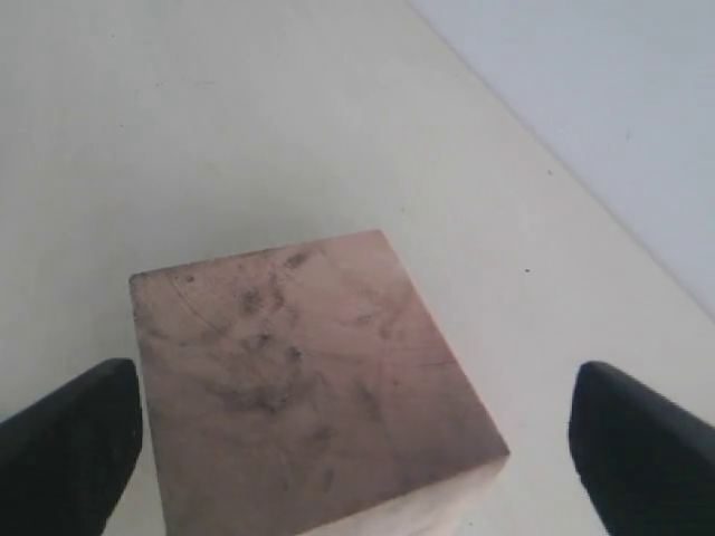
[request] Q: distance between pixel x=171, y=314 and pixel x=515, y=487, in cm? No need to be exact. Don't use digits.
[reply] Fourteen centimetres
[request] From the camera, how far is pixel x=515, y=487, in cm? No need to be exact. Don't use digits.
[reply] Twenty centimetres
[request] quick q: pixel x=35, y=25 under 20 centimetres from the cam?
[reply] No
[request] Pixel x=171, y=314 is it farther from camera than pixel x=499, y=73?
[reply] No
[request] How much distance separates the camera from pixel x=688, y=220, in cm? No need to be exact. Don't use digits.
[reply] Twenty-seven centimetres
[request] For the log: distance between pixel x=35, y=25 and pixel x=373, y=41, in cm? No need to be exact. Don't use digits.
[reply] Twenty-three centimetres
